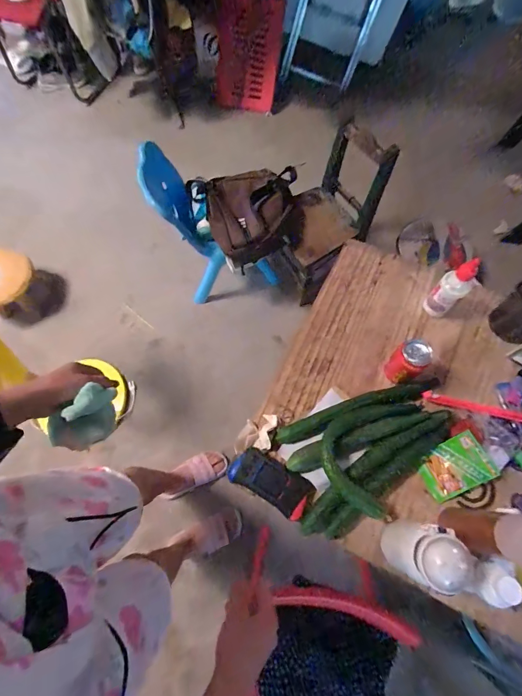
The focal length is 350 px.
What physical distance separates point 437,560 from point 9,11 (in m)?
2.992

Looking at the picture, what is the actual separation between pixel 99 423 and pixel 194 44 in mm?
1993

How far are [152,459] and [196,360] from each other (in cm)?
43.5

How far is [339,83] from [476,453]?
2134 mm

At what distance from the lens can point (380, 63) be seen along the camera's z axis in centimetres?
185.1

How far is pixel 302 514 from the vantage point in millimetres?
640

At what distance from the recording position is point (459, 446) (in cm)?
67.5

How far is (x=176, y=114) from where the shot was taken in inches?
81.13

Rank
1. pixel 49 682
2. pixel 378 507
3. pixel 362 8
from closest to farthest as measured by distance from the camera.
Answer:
pixel 49 682, pixel 378 507, pixel 362 8

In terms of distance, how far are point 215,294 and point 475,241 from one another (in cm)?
119.3

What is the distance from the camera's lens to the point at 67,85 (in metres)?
2.111

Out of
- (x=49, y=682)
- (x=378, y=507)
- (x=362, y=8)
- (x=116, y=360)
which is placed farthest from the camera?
(x=362, y=8)

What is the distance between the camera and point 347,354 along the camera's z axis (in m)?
0.781

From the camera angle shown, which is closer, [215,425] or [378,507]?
[378,507]

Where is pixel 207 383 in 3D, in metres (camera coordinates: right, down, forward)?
(-0.228, 0.151, 1.494)

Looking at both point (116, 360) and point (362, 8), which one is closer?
point (116, 360)

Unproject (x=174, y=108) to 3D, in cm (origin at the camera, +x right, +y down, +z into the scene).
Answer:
(-50.7, -140.1, 202.9)

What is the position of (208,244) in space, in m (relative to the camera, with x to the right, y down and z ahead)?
(-0.190, -0.376, 1.262)

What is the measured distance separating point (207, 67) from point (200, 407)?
5.739ft

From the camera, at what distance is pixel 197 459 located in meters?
1.193

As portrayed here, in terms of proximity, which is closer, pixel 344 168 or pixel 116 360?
pixel 344 168

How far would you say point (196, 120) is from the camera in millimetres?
2059

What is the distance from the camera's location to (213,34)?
166.1 cm
